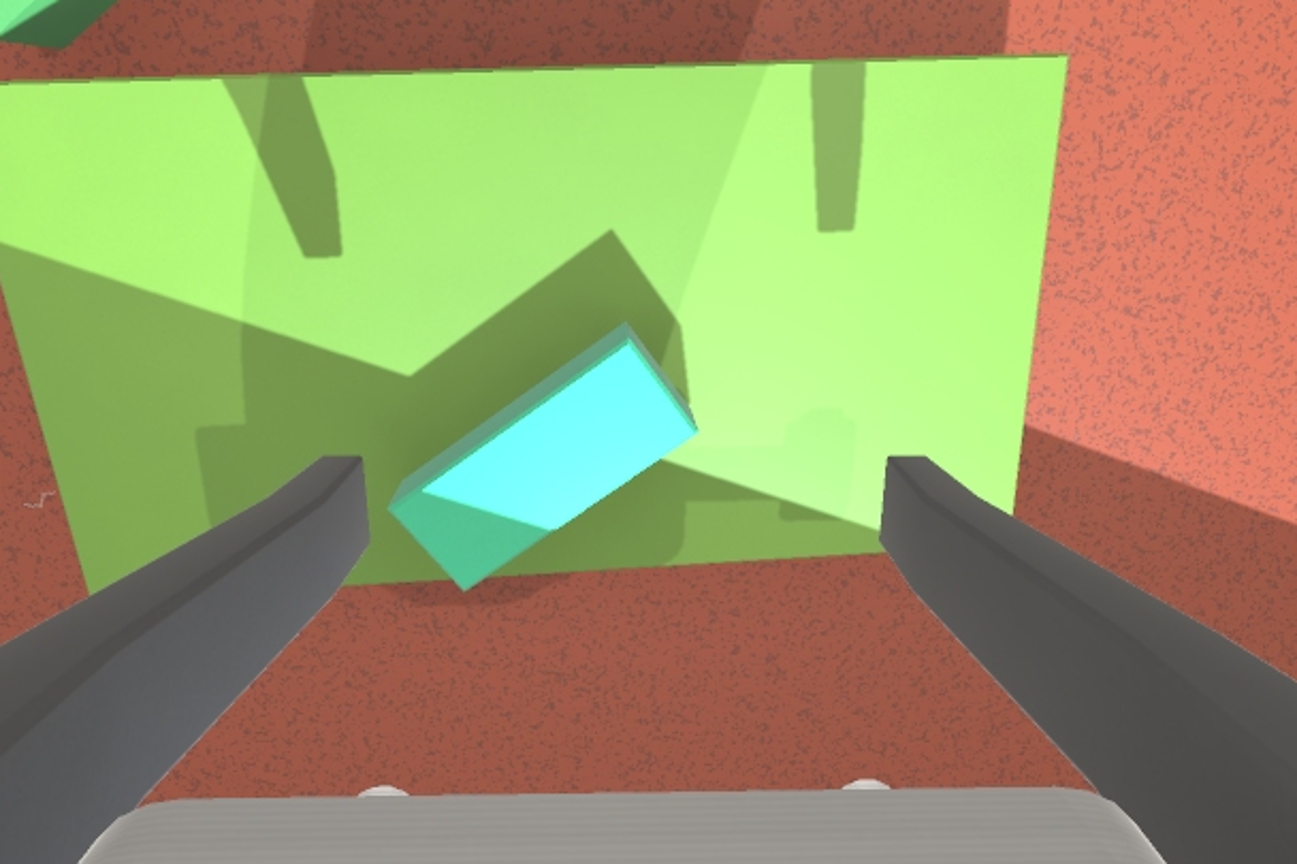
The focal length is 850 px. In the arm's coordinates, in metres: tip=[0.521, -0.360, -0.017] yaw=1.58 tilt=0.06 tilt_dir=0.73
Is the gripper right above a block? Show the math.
Block: pixel (545, 457)
Spot straight below the gripper: (622, 454)
Error right in the picture ≈ -0.017 m
Error up in the picture ≈ -0.001 m
Picture right, in the arm's axes = (cos(yaw), sin(yaw)) = (cos(1.58), sin(1.58)) = (-0.009, 1.000)
Picture up, in the arm's axes = (-sin(yaw), cos(yaw)) = (-1.000, -0.009)
Move = error right × picture right + error up × picture up = -0.017 × (-0.009, 1.000) + (-0.001) × (-1.000, -0.009) = (0.001, -0.017) m
New position = tip + move = (0.521, -0.360) + (0.001, -0.017) = (0.522, -0.377) m
Distance to move = √(0.001² + (-0.017)²) = 0.017 m
Lined up (within 0.02 m)? 0.017 < 0.02, so yes
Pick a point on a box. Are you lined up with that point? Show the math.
Box: pixel (504, 257)
Spot straight below the gripper: (622, 454)
Error right in the picture ≈ -0.025 m
Error up in the picture ≈ 0.039 m
Picture right, in the arm's axes = (cos(yaw), sin(yaw)) = (cos(1.58), sin(1.58)) = (-0.009, 1.000)
Picture up, in the arm's axes = (-sin(yaw), cos(yaw)) = (-1.000, -0.009)
Move = error right × picture right + error up × picture up = -0.025 × (-0.009, 1.000) + 0.039 × (-1.000, -0.009) = (-0.039, -0.025) m
New position = tip + move = (0.521, -0.360) + (-0.039, -0.025) = (0.482, -0.385) m
Distance to move = √((-0.039)² + (-0.025)²) = 0.046 m
Lined up (within 0.02 m)? 0.046 ≥ 0.02, so no
